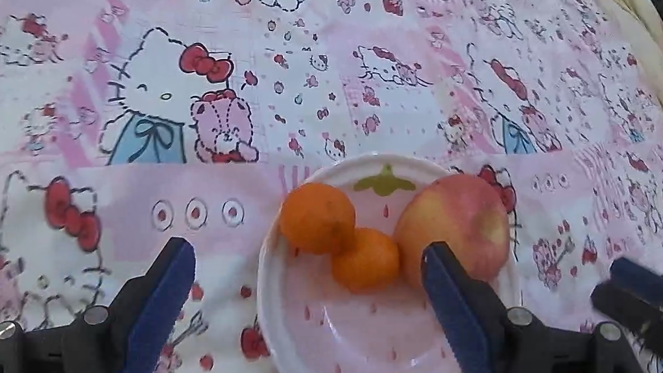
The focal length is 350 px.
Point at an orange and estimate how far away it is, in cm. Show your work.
Position in the image: (315, 214)
Endpoints: (280, 209), (354, 227)
Size in pixels = sqrt((354 - 280)^2 + (227 - 209)^2) = 76 px
Physical size ≈ 4.3 cm
Distance from the camera = focal length * physical size / size in pixels = 350 * 4.3 / 76 = 19.8 cm
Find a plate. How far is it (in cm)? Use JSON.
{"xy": [368, 360], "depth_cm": 19.8}
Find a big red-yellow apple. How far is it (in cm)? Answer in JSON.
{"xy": [461, 212], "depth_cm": 18.9}
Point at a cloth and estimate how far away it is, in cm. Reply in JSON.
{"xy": [425, 29], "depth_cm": 35.7}
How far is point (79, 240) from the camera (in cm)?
17.5
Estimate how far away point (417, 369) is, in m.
0.199
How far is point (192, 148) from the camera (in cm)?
21.7
